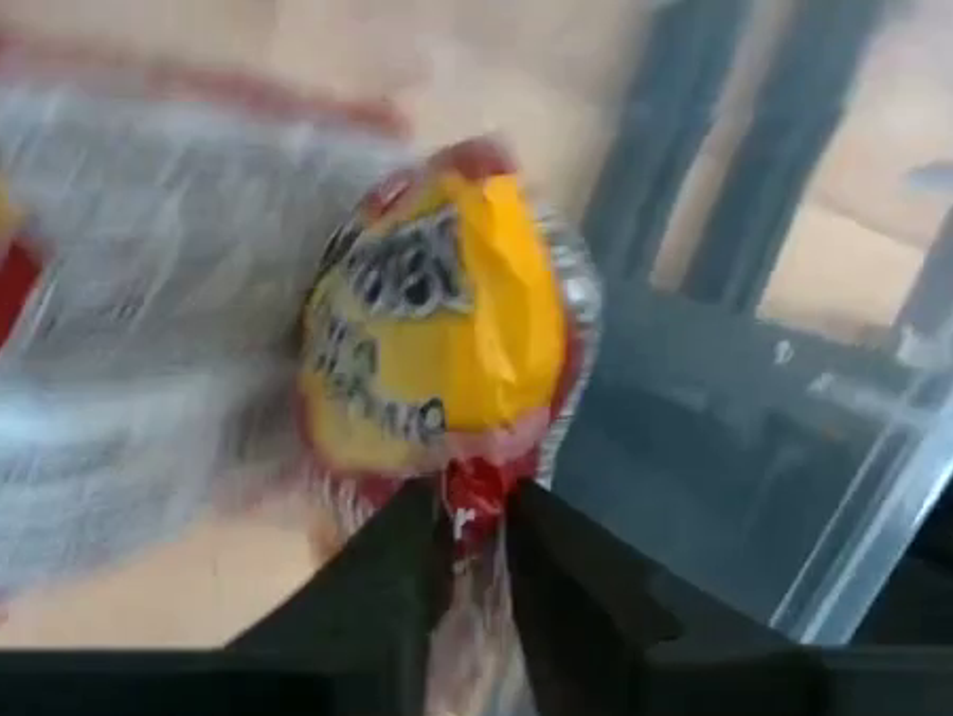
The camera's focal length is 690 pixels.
In a straight line, how far is the red packet seen at (x=437, y=337) from the fingertips, in meters?
About 0.03 meters.
